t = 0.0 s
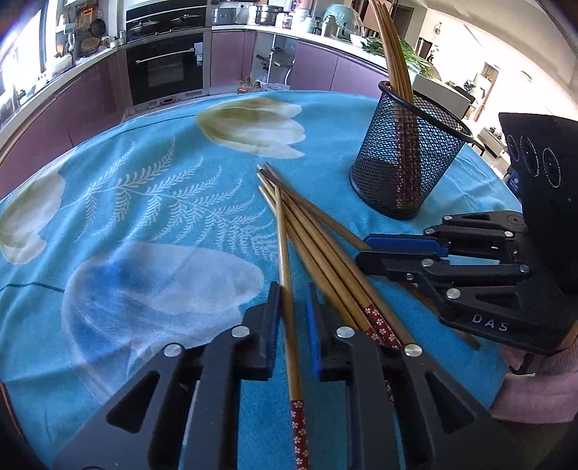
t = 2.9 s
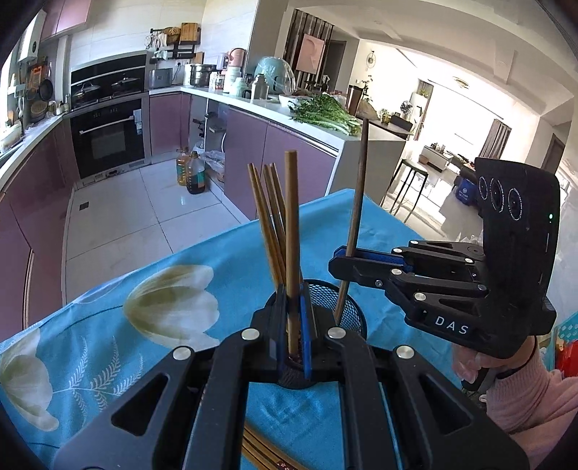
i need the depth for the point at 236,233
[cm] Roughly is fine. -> 35 cm
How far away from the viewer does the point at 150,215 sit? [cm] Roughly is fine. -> 141 cm
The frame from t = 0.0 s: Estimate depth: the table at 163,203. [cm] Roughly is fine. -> 15 cm
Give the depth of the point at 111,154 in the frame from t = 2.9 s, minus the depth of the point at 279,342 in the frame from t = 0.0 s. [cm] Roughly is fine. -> 144 cm
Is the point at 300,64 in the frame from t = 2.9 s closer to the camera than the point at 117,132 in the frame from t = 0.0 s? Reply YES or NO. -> NO
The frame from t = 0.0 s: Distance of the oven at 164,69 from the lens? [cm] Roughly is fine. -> 144 cm
